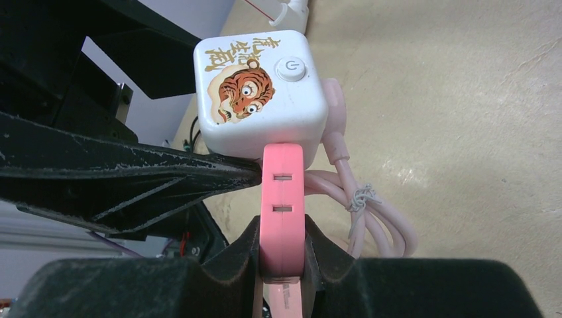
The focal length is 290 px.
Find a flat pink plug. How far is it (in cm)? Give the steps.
Position in the image: (283, 199)
Opposite edges: (281, 144), (281, 282)
Apparent span = 282 − 144 = 138 px
Actual span ≈ 5.4 cm
Depth = focal length × actual span / apparent span = 290 × 5.4 / 138 = 11.3 cm
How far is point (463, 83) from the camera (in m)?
0.23
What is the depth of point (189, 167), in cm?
12.0
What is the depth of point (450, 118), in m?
0.23
